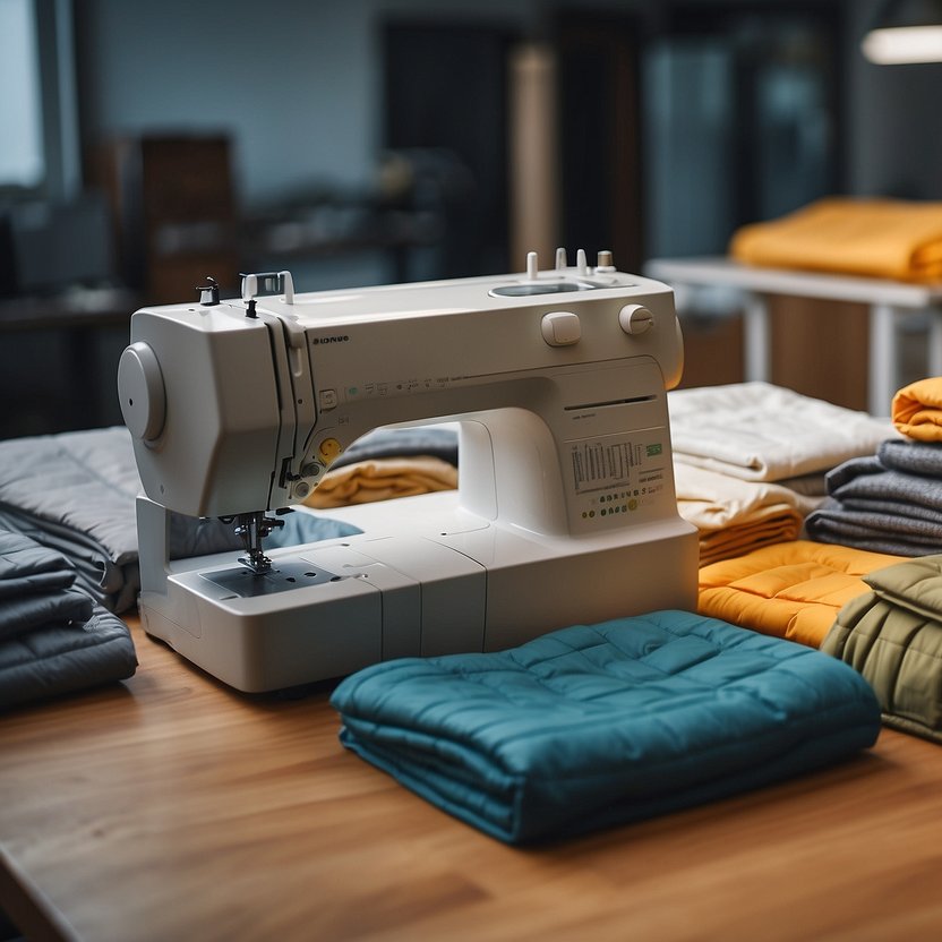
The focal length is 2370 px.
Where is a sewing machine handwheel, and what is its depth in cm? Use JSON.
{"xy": [142, 392], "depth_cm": 161.9}
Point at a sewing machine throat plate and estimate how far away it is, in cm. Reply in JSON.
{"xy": [270, 579], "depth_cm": 166.1}
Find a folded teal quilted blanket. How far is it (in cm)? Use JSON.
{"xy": [604, 722], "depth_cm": 144.3}
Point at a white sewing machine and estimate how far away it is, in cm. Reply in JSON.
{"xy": [424, 553], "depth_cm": 171.6}
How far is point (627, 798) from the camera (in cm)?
144.3
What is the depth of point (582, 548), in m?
1.725
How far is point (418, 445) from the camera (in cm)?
199.4
